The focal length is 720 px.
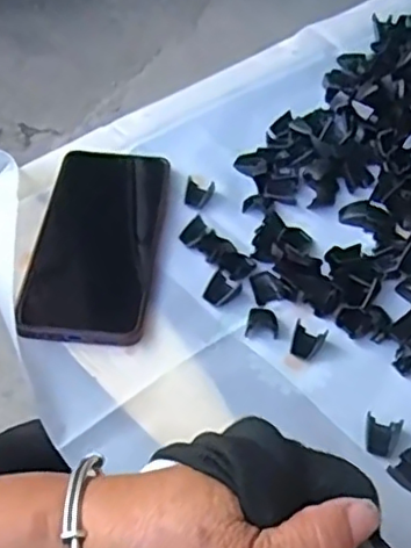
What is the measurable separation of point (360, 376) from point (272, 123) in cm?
24.2

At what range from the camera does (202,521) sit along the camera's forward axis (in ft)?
0.801

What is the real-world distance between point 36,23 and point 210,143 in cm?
104.2

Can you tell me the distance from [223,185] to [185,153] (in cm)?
4.4

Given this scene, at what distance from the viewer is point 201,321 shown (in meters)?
0.440

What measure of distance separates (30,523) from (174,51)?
1346 mm

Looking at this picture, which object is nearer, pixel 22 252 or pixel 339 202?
pixel 22 252

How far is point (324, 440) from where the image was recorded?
15.29 inches

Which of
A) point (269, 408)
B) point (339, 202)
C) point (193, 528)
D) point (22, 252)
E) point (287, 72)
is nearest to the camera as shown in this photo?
point (193, 528)

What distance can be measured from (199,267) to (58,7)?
1.205m

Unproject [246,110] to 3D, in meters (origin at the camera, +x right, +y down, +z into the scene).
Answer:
(0.033, -0.130, 0.585)

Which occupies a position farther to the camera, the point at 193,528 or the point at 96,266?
the point at 96,266

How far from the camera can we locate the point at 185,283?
0.461 meters

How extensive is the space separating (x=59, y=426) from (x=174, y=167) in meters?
0.220

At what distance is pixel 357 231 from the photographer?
49.9 centimetres

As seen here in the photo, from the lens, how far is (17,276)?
451 millimetres

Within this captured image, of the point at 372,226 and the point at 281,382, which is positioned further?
the point at 372,226

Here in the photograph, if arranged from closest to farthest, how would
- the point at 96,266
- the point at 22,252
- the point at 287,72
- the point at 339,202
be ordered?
the point at 22,252
the point at 339,202
the point at 287,72
the point at 96,266

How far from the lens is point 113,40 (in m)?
1.470

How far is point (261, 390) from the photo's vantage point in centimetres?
40.6

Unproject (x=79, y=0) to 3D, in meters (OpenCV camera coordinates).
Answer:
(-0.260, -0.565, 1.533)

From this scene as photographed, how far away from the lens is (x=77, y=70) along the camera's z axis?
1409 mm

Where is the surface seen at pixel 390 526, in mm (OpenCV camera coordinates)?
(92, 126, 351)
